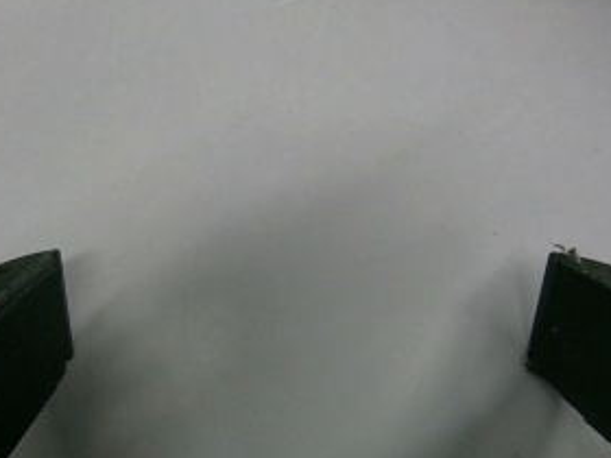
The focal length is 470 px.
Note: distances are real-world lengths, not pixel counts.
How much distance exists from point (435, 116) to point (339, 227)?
0.144 ft

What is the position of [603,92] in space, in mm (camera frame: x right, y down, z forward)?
(82, -38, 141)

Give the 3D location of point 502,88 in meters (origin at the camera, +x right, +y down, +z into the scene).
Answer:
(0.055, -0.039, 0.139)

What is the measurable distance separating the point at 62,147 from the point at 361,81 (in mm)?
83

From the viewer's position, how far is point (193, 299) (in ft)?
0.34

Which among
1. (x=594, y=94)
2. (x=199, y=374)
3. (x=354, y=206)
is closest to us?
(x=199, y=374)

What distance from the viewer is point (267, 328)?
0.335 feet

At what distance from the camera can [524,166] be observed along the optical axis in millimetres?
127

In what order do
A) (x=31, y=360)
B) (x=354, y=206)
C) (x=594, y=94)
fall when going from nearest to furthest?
(x=31, y=360) < (x=354, y=206) < (x=594, y=94)

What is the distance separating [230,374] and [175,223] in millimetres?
38

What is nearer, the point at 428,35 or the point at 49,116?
the point at 49,116

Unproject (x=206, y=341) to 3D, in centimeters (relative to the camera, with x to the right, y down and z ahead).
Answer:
(-2.1, 2.4, 9.9)

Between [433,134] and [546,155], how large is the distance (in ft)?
0.10

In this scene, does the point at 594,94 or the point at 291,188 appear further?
the point at 594,94

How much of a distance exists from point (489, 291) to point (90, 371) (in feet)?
0.29

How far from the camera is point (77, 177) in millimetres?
114

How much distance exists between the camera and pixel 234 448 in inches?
3.58

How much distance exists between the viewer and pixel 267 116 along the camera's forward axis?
12.7cm

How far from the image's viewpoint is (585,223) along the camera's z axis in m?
0.12

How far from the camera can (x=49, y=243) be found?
106 mm

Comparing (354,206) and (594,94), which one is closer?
(354,206)

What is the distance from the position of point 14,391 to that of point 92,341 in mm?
32

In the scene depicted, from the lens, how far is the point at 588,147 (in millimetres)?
131
